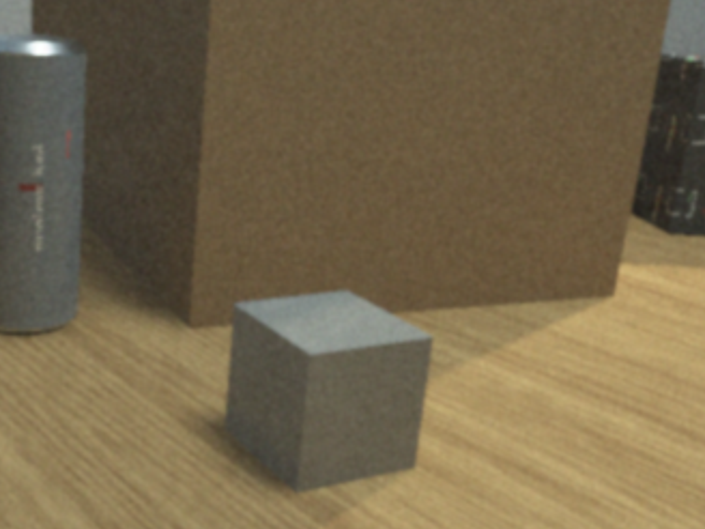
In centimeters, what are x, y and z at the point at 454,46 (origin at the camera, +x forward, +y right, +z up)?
(49.1, 4.8, 10.7)

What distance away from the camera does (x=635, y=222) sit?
79.0 cm

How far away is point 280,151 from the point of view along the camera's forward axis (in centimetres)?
46.0

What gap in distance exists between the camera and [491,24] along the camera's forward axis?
0.498m

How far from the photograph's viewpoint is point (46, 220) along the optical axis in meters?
0.414

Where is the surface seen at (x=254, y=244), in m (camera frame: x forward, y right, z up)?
(0.468, -0.047, 0.010)

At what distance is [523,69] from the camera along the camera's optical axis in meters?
0.516

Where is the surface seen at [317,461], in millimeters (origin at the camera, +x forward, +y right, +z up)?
(333, -13, -66)

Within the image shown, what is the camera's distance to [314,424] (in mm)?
327

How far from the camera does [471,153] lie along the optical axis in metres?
0.516

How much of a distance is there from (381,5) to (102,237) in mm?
235

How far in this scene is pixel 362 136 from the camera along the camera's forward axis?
0.480 metres

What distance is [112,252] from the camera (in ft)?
1.868
